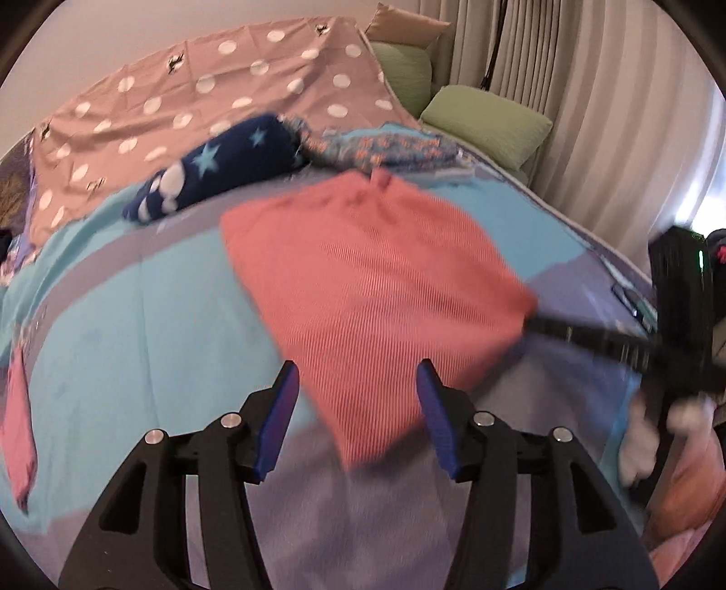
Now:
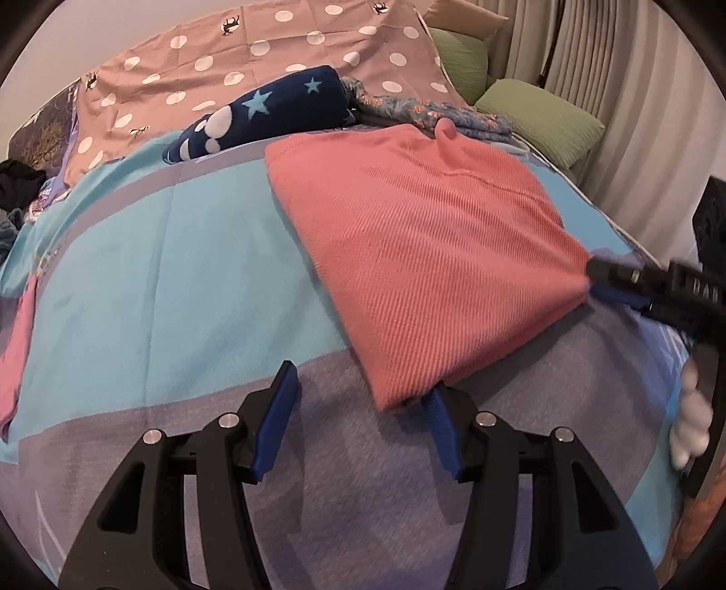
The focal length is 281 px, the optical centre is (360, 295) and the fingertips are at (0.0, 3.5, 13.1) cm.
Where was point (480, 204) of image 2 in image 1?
[420, 265]
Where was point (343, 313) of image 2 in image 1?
[310, 391]
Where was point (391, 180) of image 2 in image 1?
[338, 250]
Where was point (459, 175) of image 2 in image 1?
[399, 236]
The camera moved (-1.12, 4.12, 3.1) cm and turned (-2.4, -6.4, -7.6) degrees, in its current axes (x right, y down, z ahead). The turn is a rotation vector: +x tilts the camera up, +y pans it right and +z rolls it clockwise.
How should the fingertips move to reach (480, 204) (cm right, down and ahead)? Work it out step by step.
In image 1: (420, 265)
Lens distortion: too large to triangulate
Estimated depth ≈ 16.4 cm
Right of the camera ≈ 7.9 cm
Down from the camera ≈ -6.0 cm
Offset = (right, down, depth) − fingertips = (7.9, -6.0, 16.4) − (0.0, 3.5, 13.1) = (7.9, -9.5, 3.3) cm
If I closed now, would that point be between the fingertips? no
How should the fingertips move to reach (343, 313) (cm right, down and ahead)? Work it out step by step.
In image 1: (310, 391)
Lens distortion: too large to triangulate
Estimated depth ≈ 12.8 cm
Right of the camera = (x − centre x) × depth / focal length = (343 − 360) × 12.8 / 281 = -0.8 cm
Down from the camera = (y − centre y) × depth / focal length = (313 − 295) × 12.8 / 281 = 0.8 cm
Offset = (right, down, depth) − fingertips = (-0.8, 0.8, 12.8) − (0.0, 3.5, 13.1) = (-0.8, -2.7, -0.3) cm
If I closed now, would that point be between the fingertips? no
